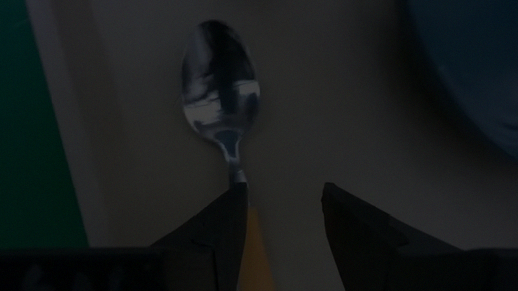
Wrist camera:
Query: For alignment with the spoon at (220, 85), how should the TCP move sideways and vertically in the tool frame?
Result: The offset is 3.4 centimetres left and 3.8 centimetres up.
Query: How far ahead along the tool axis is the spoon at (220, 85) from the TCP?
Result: About 6.0 centimetres along the axis.
